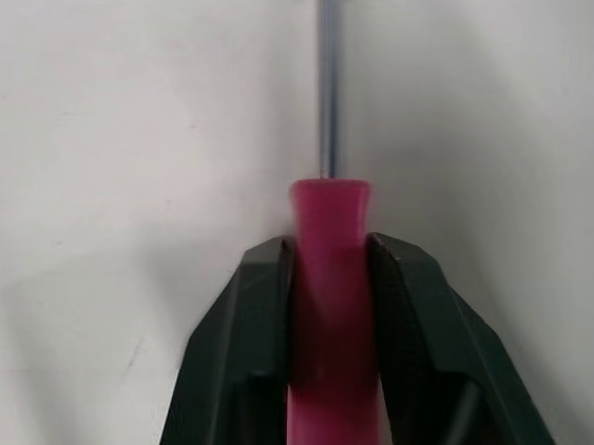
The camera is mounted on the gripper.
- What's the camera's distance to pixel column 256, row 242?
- 3.8 inches
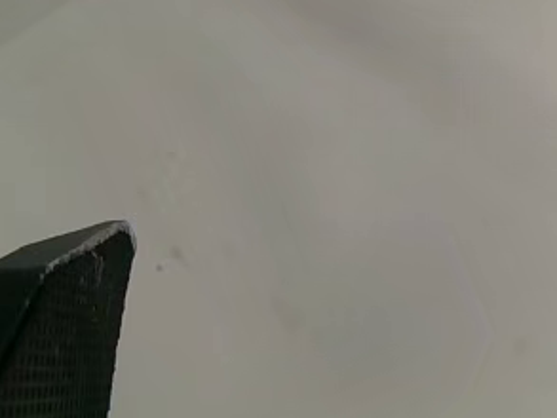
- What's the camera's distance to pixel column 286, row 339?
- 7.7 inches
